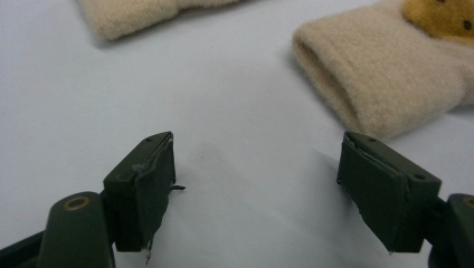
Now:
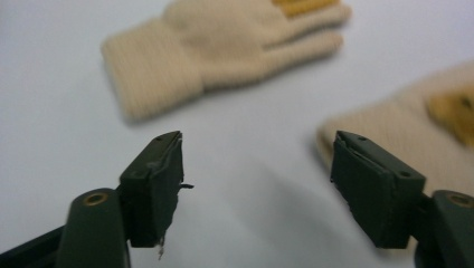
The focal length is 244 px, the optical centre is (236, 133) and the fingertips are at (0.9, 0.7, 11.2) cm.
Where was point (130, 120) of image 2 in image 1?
[101, 40]
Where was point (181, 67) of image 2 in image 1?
out of view
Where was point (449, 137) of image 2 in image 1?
[423, 31]
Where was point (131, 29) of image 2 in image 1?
out of view
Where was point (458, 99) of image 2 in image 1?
out of view
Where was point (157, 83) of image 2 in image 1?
[127, 0]
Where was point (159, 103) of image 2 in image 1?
[130, 20]
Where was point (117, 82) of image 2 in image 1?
[86, 1]
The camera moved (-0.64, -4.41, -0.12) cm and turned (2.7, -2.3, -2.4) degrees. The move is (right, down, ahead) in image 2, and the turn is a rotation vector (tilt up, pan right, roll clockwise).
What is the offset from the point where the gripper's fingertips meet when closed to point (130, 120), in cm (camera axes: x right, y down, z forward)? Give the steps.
In image 1: (101, 40)
Lens distortion: small
With the camera's turn undone = (101, 40) rotated by (-2.7, 2.3, 2.4) degrees = (119, 50)
Parallax in y = 50 - 120 = -70 px
Pixels from centre = 50 - 133 = -83 px
Depth = (focal length * move down - pixels from centre * move ahead) / parallax = (244 * (-4.41) - (-83) * (-0.12)) / (-70) = (-1076.04 - 9.96) / (-70) = -1086 / (-70) = 15.5 cm
Right of the camera = (x - centre x) * depth / focal length = (130 - 236) * 15.5 / 244 = -6.7 cm
Down from the camera = (y - centre y) * depth / focal length = (120 - 133) * 15.5 / 244 = -0.8 cm
Offset = (right, down, depth) - fingertips = (-6.7, -0.8, 15.5) - (0.9, 0.7, 11.2) = (-7.6, -1.5, 4.3) cm
Would the fingertips close on that exact spot? no
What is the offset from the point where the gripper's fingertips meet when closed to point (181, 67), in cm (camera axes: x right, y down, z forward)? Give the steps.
In image 1: out of view, so can't triangulate
Estimated depth ~ 15.7 cm
Right of the camera = (x - centre x) * depth / focal length = (181 - 236) * 15.7 / 244 = -3.5 cm
Down from the camera = (y - centre y) * depth / focal length = (67 - 133) * 15.7 / 244 = -4.2 cm
Offset = (right, down, depth) - fingertips = (-3.5, -4.2, 15.7) - (0.9, 0.7, 11.2) = (-4.4, -4.9, 4.5) cm
Would the fingertips close on that exact spot? no
